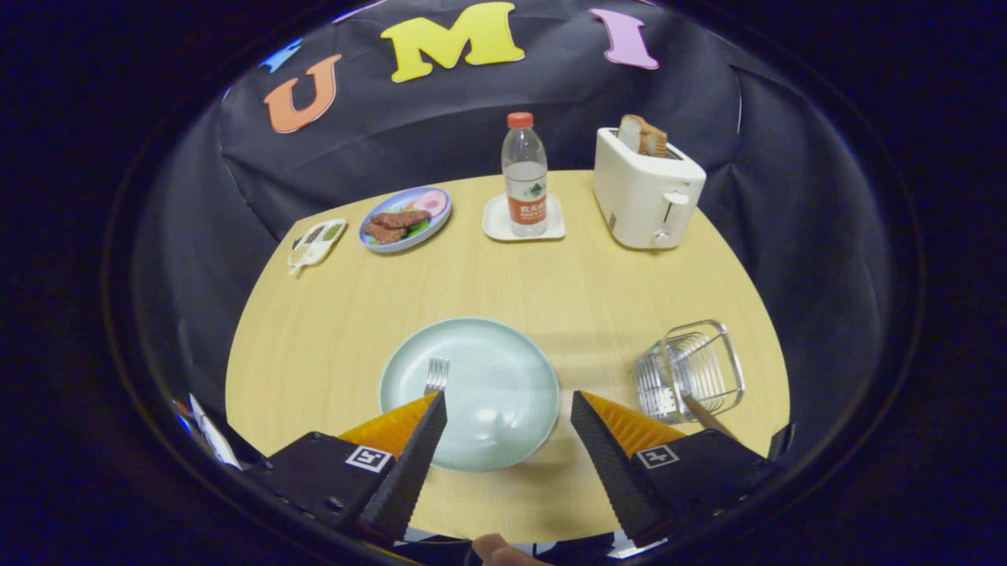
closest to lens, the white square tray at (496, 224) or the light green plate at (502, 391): light green plate
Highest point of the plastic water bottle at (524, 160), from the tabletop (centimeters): 22.7
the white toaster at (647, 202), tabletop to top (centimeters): 17.2
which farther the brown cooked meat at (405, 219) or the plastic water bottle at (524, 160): brown cooked meat
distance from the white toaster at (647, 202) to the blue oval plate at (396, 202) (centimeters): 51.4
